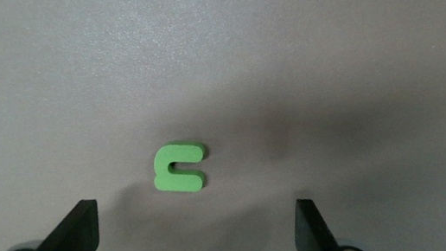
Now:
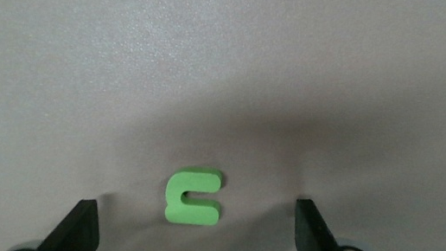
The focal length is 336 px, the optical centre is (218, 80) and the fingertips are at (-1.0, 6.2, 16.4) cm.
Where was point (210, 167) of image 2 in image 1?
[194, 140]
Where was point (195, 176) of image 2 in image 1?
[180, 148]
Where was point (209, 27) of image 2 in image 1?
[188, 14]
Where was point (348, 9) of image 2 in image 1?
out of view
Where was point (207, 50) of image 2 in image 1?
[187, 35]
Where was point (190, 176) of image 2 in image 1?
[175, 148]
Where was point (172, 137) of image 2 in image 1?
[159, 115]
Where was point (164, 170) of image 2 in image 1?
[153, 144]
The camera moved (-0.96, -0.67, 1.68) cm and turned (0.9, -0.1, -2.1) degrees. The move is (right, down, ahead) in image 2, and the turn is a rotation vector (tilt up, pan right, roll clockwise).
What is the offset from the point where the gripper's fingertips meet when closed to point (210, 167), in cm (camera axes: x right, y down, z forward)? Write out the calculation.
Same point in image 1: (194, 140)
Lens distortion: small
Without the rotation = (194, 140) rotated by (-0.9, 0.1, 2.1) degrees = (192, 145)
Parallax in y = 145 - 167 = -22 px
Pixels from centre = 145 - 80 = 65 px
Depth = (focal length × move down - pixels from centre × move ahead) / parallax = (336 × (-0.67) - 65 × 1.68) / (-22) = (-225.12 - 109.2) / (-22) = -334.32 / (-22) = 15.2 cm
Right of the camera = (x - centre x) × depth / focal length = (210 - 218) × 15.2 / 336 = -0.4 cm
Down from the camera = (y - centre y) × depth / focal length = (167 - 80) × 15.2 / 336 = 3.9 cm
From the fingertips = (right, down, depth) - fingertips = (-0.4, 3.9, 15.2) - (-1.0, 6.2, 16.4) = (0.6, -2.3, -1.2) cm
Between the fingers? no
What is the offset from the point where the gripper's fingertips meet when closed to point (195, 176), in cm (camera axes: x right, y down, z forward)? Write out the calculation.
Same point in image 1: (180, 148)
Lens distortion: small
Without the rotation = (180, 148) rotated by (-0.9, 0.1, 2.1) degrees = (178, 152)
Parallax in y = 152 - 176 = -24 px
Pixels from centre = 152 - 80 = 72 px
Depth = (focal length × move down - pixels from centre × move ahead) / parallax = (336 × (-0.67) - 72 × 1.68) / (-24) = (-225.12 - 120.96) / (-24) = -346.08 / (-24) = 14.4 cm
Right of the camera = (x - centre x) × depth / focal length = (195 - 218) × 14.4 / 336 = -1.0 cm
Down from the camera = (y - centre y) × depth / focal length = (176 - 80) × 14.4 / 336 = 4.1 cm
From the fingertips = (right, down, depth) - fingertips = (-1.0, 4.1, 14.4) - (-1.0, 6.2, 16.4) = (0.0, -2.1, -2.0) cm
Between the fingers? no
